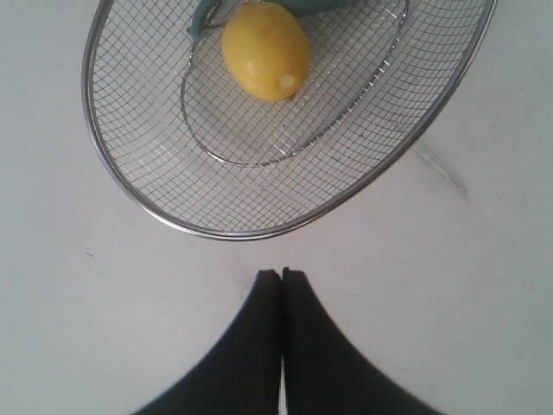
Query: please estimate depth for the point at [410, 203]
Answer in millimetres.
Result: 332 mm
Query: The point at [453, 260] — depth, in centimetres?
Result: 33.3 cm
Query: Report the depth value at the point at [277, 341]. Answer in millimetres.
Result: 90 mm
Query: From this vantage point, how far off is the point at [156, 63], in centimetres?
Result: 32.1 cm
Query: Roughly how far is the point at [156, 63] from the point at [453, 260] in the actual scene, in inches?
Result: 10.7 in
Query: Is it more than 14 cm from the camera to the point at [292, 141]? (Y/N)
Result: Y
